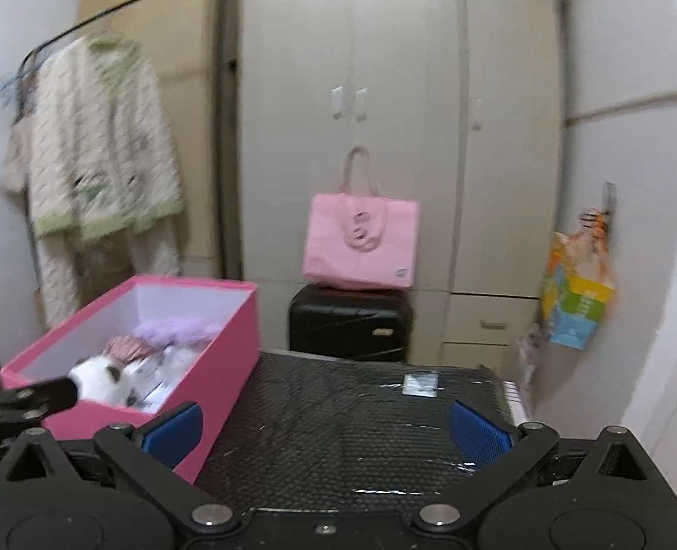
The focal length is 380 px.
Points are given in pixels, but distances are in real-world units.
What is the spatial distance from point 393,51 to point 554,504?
1235 mm

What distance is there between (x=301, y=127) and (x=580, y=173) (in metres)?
0.87

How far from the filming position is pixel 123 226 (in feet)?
3.46

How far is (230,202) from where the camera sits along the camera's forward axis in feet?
4.79

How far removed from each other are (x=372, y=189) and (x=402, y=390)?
81.7cm

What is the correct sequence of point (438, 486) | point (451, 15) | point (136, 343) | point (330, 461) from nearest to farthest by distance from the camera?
1. point (438, 486)
2. point (330, 461)
3. point (136, 343)
4. point (451, 15)

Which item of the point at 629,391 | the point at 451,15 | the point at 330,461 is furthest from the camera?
the point at 451,15

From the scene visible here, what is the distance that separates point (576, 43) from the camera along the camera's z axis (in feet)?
3.00

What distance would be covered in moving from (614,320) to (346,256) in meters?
0.74

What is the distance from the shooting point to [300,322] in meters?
1.09

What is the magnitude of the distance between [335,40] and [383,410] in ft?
3.54

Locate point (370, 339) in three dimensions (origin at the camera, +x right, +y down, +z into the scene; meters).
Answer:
(0.090, 0.180, 1.069)

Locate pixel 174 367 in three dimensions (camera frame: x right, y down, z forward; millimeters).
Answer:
(-194, 107, 418)

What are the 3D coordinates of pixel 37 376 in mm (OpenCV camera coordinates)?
(-329, 101, 316)

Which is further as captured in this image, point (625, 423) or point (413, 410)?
point (625, 423)

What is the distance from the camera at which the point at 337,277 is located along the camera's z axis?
1.10 metres

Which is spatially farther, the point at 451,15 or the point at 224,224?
the point at 224,224

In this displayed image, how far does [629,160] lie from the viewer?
0.70m

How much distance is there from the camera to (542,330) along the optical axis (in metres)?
1.19

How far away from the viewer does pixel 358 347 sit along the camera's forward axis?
3.540 feet

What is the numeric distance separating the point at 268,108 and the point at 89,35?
2.145 feet

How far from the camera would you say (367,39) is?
1.03 meters
